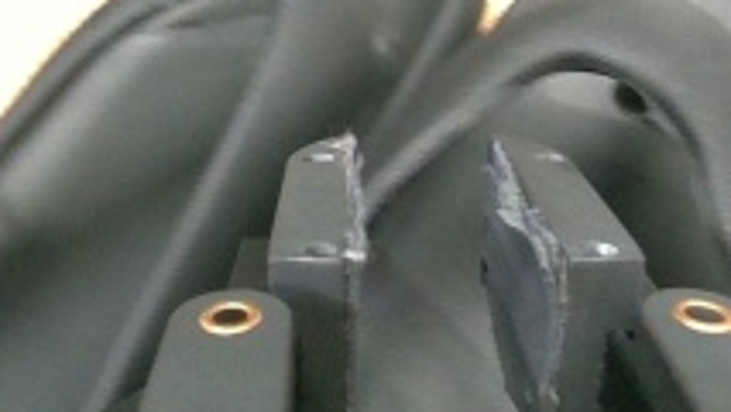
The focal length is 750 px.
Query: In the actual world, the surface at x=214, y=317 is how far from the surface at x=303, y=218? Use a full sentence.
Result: The Euclidean distance from the surface at x=214, y=317 to the surface at x=303, y=218 measures 0.7 inches.
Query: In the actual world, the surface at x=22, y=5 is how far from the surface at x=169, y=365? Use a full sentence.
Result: The Euclidean distance from the surface at x=22, y=5 to the surface at x=169, y=365 measures 9.7 inches.
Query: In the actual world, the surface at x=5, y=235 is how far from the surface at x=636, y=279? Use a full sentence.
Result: The Euclidean distance from the surface at x=5, y=235 to the surface at x=636, y=279 measures 6.4 inches.
